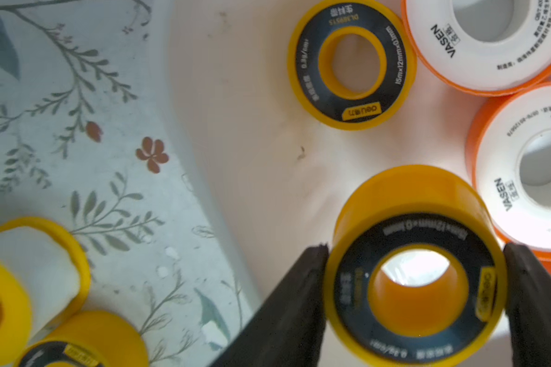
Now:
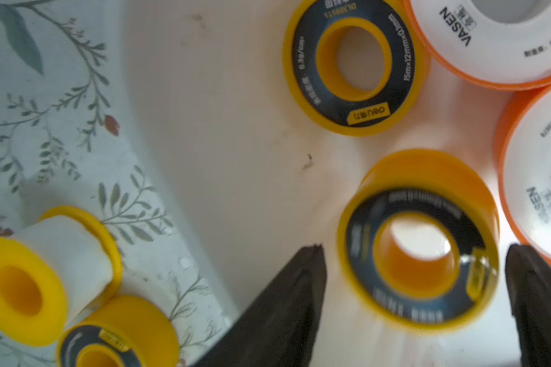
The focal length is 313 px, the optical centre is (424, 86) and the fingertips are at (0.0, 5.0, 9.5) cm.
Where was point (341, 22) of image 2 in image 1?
[344, 29]
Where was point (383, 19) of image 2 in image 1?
[381, 30]
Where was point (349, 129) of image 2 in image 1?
[344, 123]
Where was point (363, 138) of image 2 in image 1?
[356, 132]
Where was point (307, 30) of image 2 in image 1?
[312, 34]
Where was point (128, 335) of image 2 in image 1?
[98, 349]
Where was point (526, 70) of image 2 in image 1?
[498, 80]
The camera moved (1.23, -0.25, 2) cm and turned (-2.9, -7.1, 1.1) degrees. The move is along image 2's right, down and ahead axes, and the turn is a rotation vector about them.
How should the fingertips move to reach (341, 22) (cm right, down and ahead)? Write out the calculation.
In image 1: (344, 29)
Lens distortion: small
With the camera's turn undone = (344, 29) rotated by (2.9, 7.1, -1.1) degrees = (382, 15)
Parallax in x = 382 - 341 = 41 px
Pixels from centre = 382 - 424 = -42 px
Depth = (focal length * move right - pixels from centre * move ahead) / parallax = (313 * 1.23 - (-42) * 2) / 41 = (384.99 - (-84)) / 41 = 468.99 / 41 = 11.4 cm
Right of the camera = (x - centre x) * depth / focal length = (341 - 424) * 11.4 / 313 = -3.0 cm
Down from the camera = (y - centre y) * depth / focal length = (22 - 86) * 11.4 / 313 = -2.3 cm
From the fingertips = (right, down, depth) - fingertips = (-3.0, -2.3, 11.4) - (0.0, 5.0, 9.5) = (-3.0, -7.3, 1.9) cm
Would the fingertips close on that exact spot? no
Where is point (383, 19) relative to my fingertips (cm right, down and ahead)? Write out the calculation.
In image 1: (381, 30)
Lens distortion: small
With the camera's turn undone = (381, 30) rotated by (2.9, 7.1, -1.1) degrees = (419, 15)
Parallax in x = 419 - 383 = 36 px
Pixels from centre = 419 - 424 = -5 px
Depth = (focal length * move right - pixels from centre * move ahead) / parallax = (313 * 1.23 - (-5) * 2) / 36 = (384.99 - (-10)) / 36 = 394.99 / 36 = 11.0 cm
Right of the camera: about -1.4 cm
Down from the camera: about -2.2 cm
From the fingertips = (right, down, depth) - fingertips = (-1.4, -2.2, 11.0) - (0.0, 5.0, 9.5) = (-1.4, -7.2, 1.5) cm
Would the fingertips close on that exact spot? no
